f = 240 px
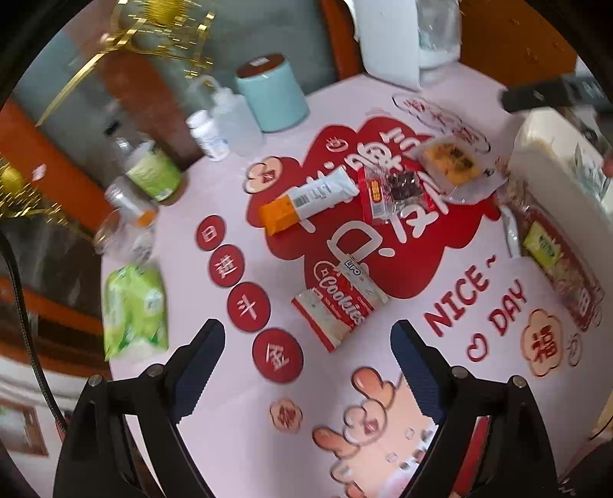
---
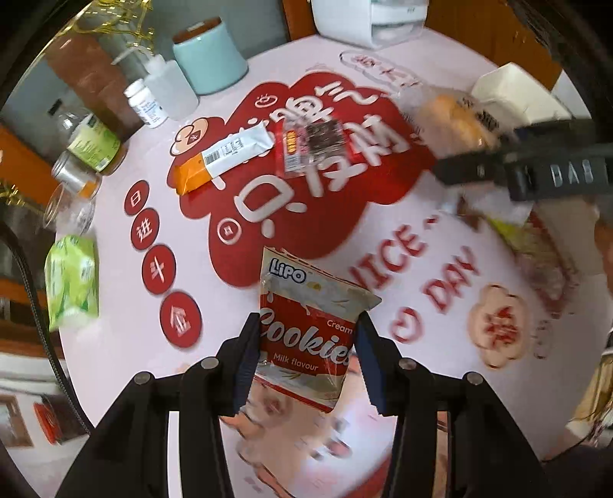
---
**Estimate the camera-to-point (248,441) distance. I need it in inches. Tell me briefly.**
Somewhere near 6.8 inches.

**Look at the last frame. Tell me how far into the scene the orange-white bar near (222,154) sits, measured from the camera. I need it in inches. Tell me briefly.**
9.5 inches or so.

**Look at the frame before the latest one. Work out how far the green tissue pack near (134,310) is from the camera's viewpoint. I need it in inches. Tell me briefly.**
It's roughly 10.3 inches from the lens.

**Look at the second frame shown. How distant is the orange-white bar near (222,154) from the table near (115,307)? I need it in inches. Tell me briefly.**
That's roughly 9.3 inches.

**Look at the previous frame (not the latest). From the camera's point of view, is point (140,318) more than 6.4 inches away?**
Yes

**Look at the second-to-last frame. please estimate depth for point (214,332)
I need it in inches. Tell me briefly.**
I'd say 4.0 inches.

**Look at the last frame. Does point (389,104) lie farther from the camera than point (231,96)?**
No

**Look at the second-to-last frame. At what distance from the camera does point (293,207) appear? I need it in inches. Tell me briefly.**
11.2 inches or so.

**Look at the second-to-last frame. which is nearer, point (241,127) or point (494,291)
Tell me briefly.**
Should be point (494,291).

